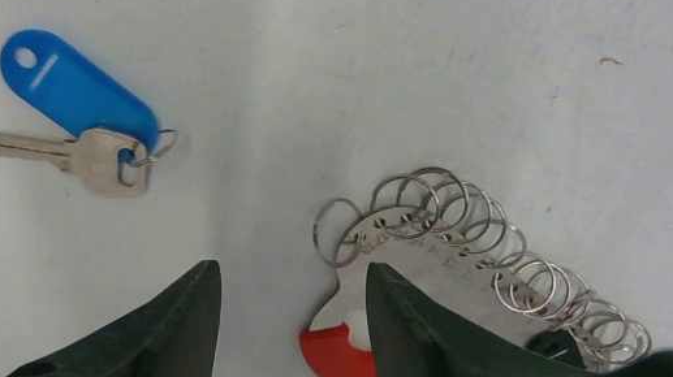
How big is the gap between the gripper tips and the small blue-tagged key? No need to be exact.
90 millimeters

